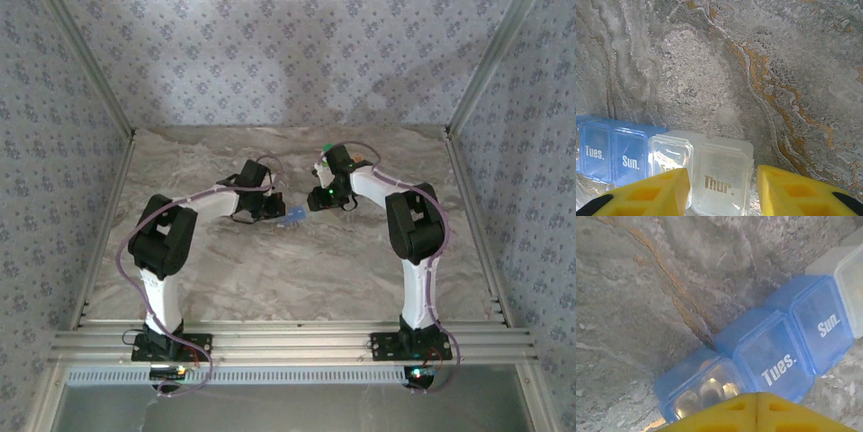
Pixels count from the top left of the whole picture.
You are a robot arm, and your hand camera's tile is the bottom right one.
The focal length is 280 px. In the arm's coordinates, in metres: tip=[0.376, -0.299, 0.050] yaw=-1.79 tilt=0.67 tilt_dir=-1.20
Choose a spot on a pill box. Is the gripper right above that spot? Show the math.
Pill box: pixel (798, 327)
Where the gripper would land: (739, 397)
Offset right in the picture ~ 0.027 m
Offset up in the picture ~ 0.023 m
Picture right, in the arm's axes = (cos(yaw), sin(yaw)) = (cos(-1.79), sin(-1.79)) = (-0.217, -0.976)
Picture up, in the arm's axes = (-sin(yaw), cos(yaw)) = (0.976, -0.217)
Move = offset right * picture right + offset up * picture up = 0.027 * (-0.217, -0.976) + 0.023 * (0.976, -0.217) = (0.017, -0.031) m
Target = tip + move = (0.376, -0.299) + (0.017, -0.031) = (0.393, -0.330) m
Distance to move = sqrt(0.017**2 + (-0.031)**2) = 0.035 m
Lined up (within 0.02 m)? 0.035 >= 0.02, so no
